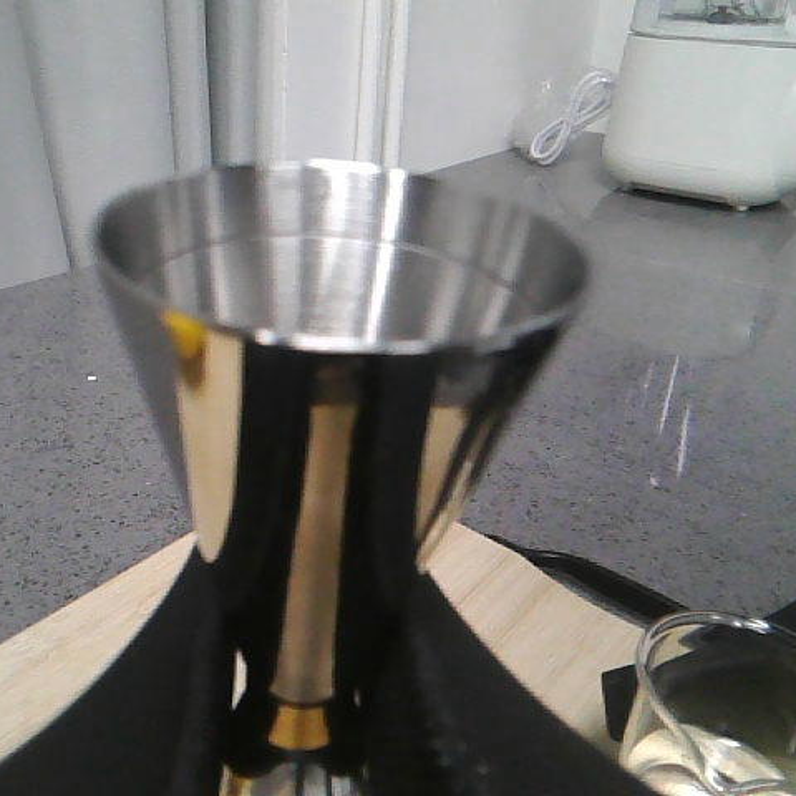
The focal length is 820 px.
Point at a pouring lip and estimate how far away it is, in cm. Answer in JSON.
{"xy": [495, 340], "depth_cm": 6.0}
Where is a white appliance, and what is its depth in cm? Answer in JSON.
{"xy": [723, 108], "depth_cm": 82.0}
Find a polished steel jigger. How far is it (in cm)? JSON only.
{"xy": [340, 327], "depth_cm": 10.2}
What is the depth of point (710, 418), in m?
0.457
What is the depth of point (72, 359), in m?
0.497
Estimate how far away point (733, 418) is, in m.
0.458
